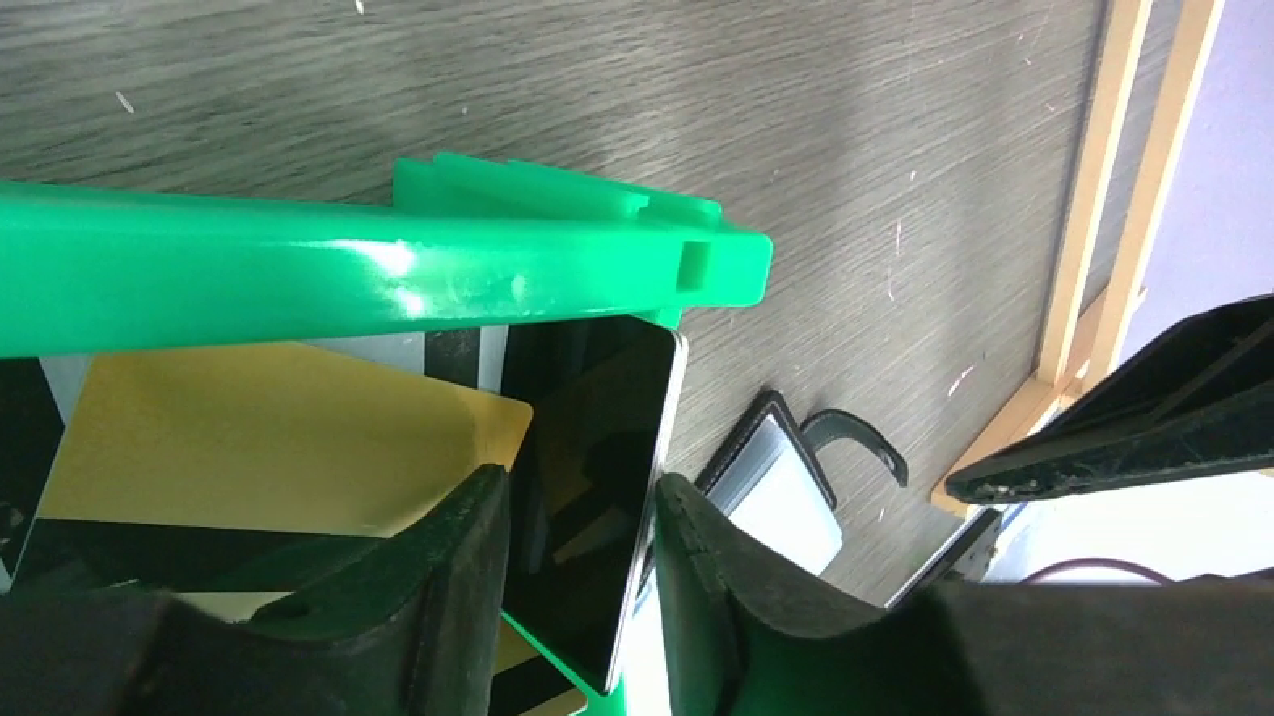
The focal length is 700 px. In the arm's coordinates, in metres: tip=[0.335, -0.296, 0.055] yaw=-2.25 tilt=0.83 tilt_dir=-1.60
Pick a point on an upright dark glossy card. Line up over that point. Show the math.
Upright dark glossy card: at (599, 437)
Going straight down, the gripper lands at: (576, 475)
Offset right in the image ≈ 0.001 m
Offset up in the image ≈ 0.011 m
Image right, in the arm's axes = (cos(yaw), sin(yaw)) = (cos(-2.25), sin(-2.25)) = (-0.628, -0.778)
Image up, in the arm's axes = (-sin(yaw), cos(yaw)) = (0.778, -0.628)
Move = offset right × image right + offset up × image up = 0.001 × (-0.628, -0.778) + 0.011 × (0.778, -0.628) = (0.008, -0.008) m
Goal = tip + move = (0.335, -0.296) + (0.008, -0.008) = (0.343, -0.304) m
Distance to move = √(0.008² + (-0.008)²) = 0.011 m
Lined up already (within 0.02 m)? 0.011 < 0.02, so yes
